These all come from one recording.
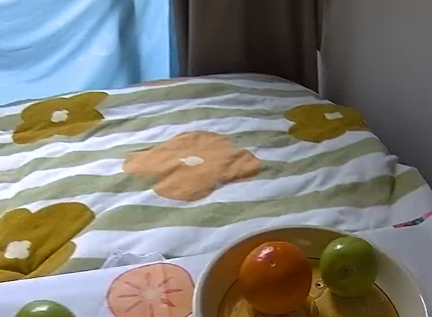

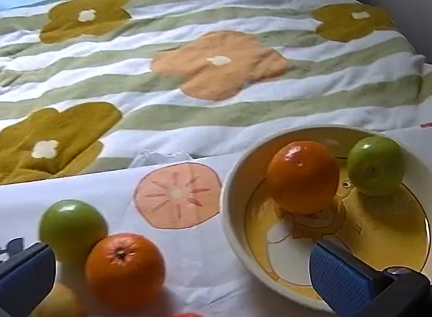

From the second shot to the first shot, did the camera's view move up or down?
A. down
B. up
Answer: B
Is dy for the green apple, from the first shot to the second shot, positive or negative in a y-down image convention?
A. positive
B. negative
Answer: B
